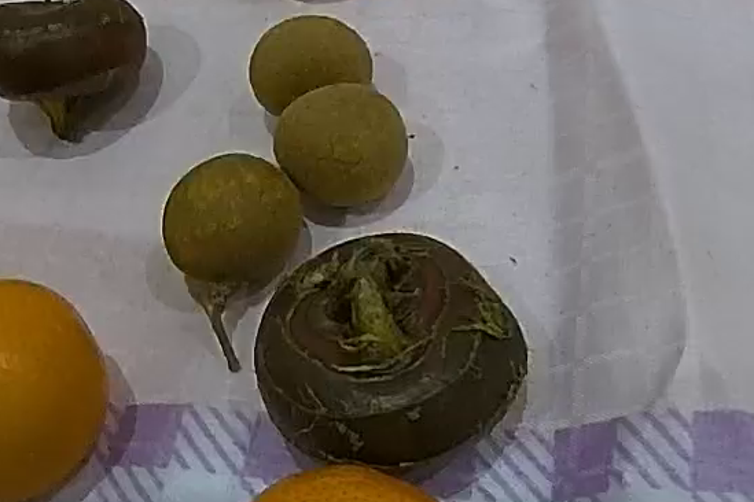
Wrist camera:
Determine whether the dark wrinkled fruit at (x=389, y=355) is wider than 1 inch. Answer yes or no.
yes
From the camera, how far is the dark wrinkled fruit at (x=389, y=355)? No need to be exact.
5 inches
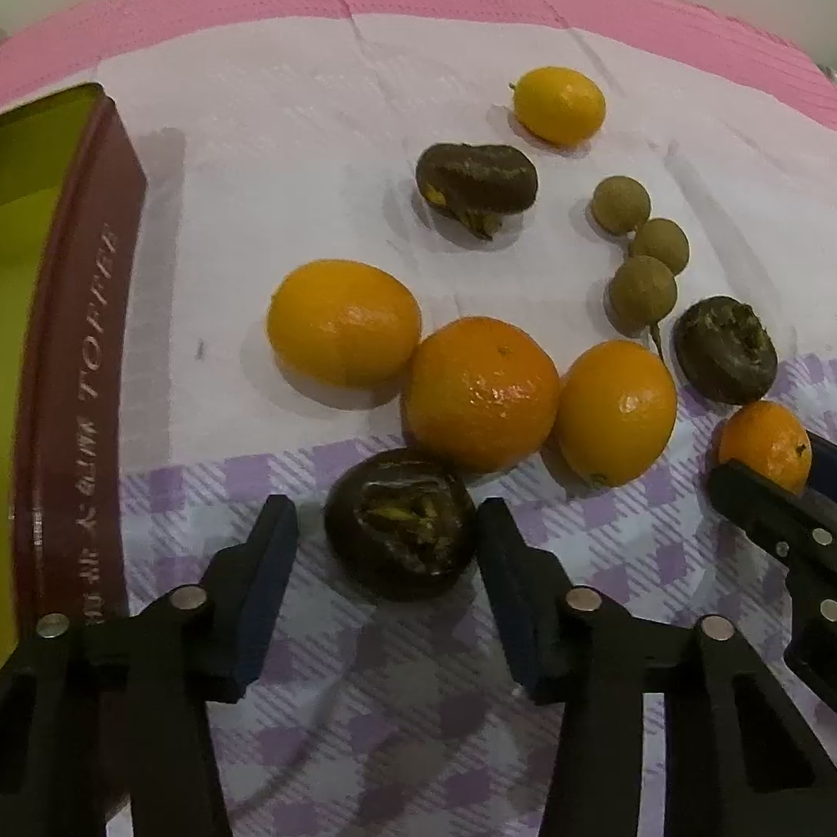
Determine whether the dark fruit at (x=401, y=511) is wider than 0.6 inches. Answer yes or no.
yes
From the camera, how far is the dark fruit at (x=401, y=511)? No need to be exact.
4 inches
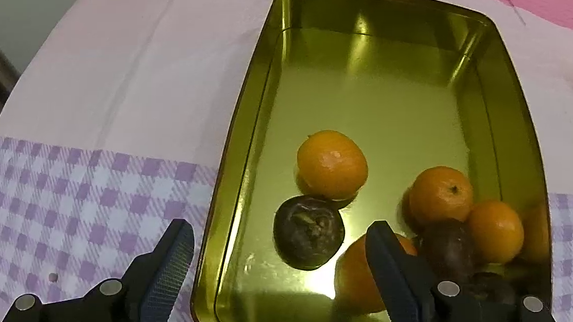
Determine whether the dark brown round fruit at (x=309, y=230) is wider than 0.62 inches. Answer yes or no.
yes
From the camera, how far is the dark brown round fruit at (x=309, y=230)? No need to be exact.
6 inches
